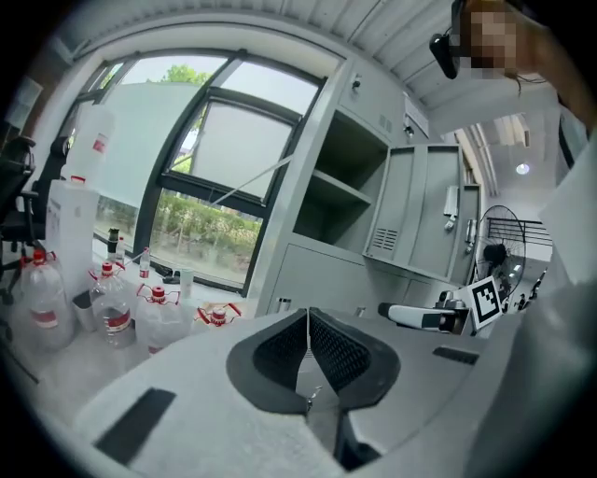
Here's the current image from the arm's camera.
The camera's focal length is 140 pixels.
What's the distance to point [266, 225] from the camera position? From the lens, point [266, 225] is about 100.2 centimeters away.
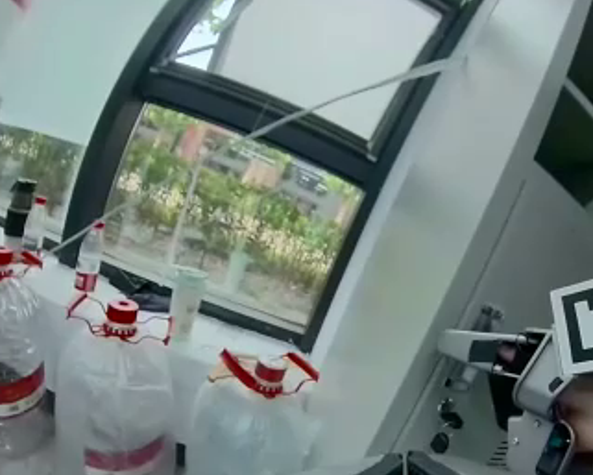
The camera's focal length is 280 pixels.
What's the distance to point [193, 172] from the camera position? From the lens, point [193, 172] is about 102.6 centimeters away.
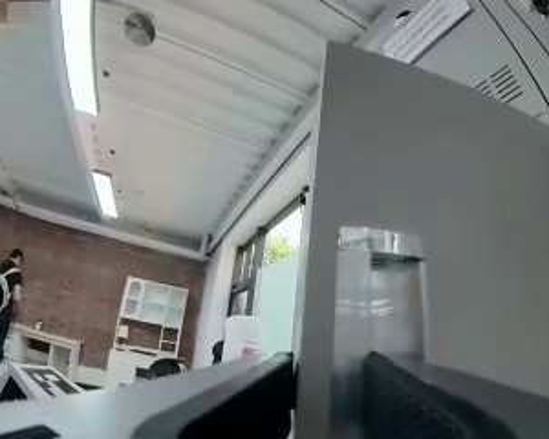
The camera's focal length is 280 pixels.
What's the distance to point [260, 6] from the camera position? From the lens, point [260, 6] is about 142.9 centimeters away.
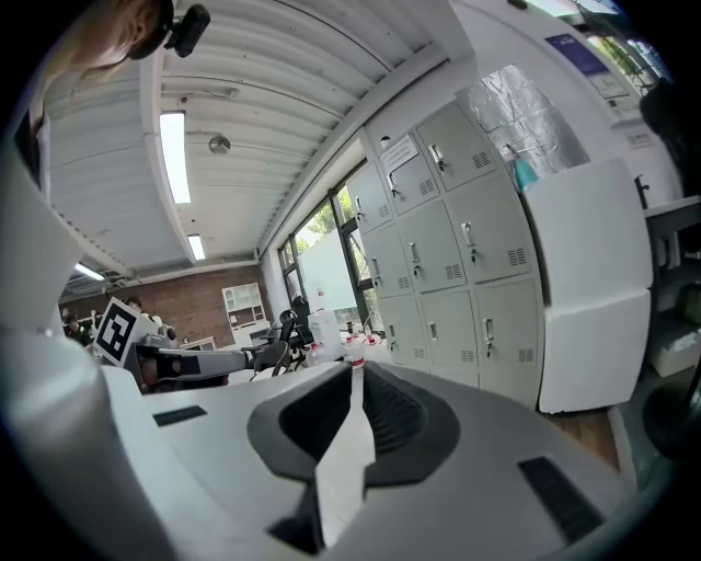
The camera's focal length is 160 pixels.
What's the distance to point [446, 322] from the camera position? From the lens, point [446, 322] is about 79.0 centimeters away.
